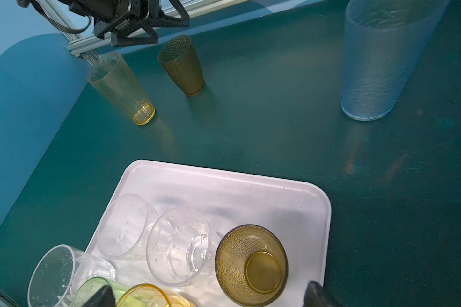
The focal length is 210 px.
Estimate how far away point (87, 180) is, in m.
0.520
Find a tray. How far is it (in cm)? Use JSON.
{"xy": [235, 199], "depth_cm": 34.0}
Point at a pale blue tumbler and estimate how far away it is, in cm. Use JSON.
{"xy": [375, 61], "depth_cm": 24.4}
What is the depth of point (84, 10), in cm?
26.3
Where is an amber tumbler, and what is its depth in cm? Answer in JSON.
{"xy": [178, 57], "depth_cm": 43.3}
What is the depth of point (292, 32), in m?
0.463
